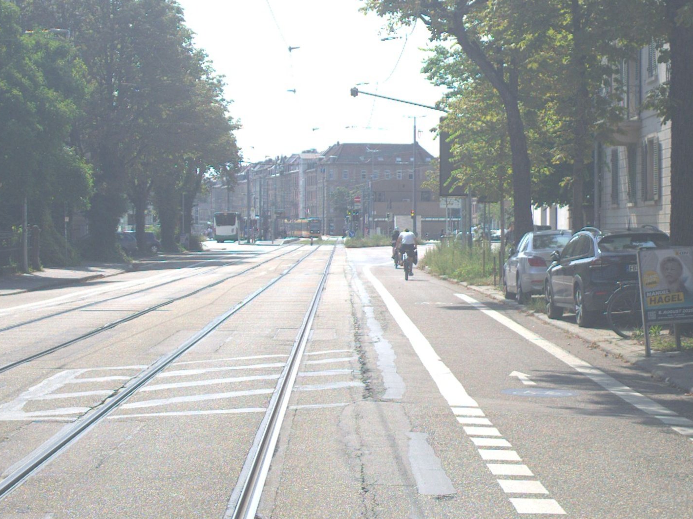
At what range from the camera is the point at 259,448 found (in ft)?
38.5

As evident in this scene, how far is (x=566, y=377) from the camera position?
17.8 meters

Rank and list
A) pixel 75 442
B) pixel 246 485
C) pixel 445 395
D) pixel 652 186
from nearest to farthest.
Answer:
1. pixel 246 485
2. pixel 75 442
3. pixel 445 395
4. pixel 652 186

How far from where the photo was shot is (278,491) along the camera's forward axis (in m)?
9.87

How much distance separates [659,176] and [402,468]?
1428 inches

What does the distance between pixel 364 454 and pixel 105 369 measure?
707 cm

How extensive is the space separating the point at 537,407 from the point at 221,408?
9.40 feet

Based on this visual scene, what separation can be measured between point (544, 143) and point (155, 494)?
122 ft

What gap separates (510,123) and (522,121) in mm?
413

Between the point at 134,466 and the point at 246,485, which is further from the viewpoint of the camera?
the point at 134,466

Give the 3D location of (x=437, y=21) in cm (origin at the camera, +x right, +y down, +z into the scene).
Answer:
(214, -556, 3918)

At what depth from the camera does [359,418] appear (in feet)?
44.7

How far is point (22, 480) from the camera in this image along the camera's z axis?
10.3 metres

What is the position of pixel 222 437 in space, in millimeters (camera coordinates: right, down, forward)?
(-915, 1307, 12373)

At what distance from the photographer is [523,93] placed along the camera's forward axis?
126ft

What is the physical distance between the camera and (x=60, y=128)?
54841 millimetres

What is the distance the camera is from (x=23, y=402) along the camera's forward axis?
1463cm

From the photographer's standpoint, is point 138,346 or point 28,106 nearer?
point 138,346

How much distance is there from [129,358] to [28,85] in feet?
117

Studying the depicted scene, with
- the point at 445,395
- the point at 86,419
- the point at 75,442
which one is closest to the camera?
the point at 75,442

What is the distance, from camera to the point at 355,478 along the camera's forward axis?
10315 millimetres

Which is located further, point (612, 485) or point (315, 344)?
point (315, 344)

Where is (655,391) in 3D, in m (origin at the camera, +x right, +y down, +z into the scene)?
(3.11, 1.32, 16.78)
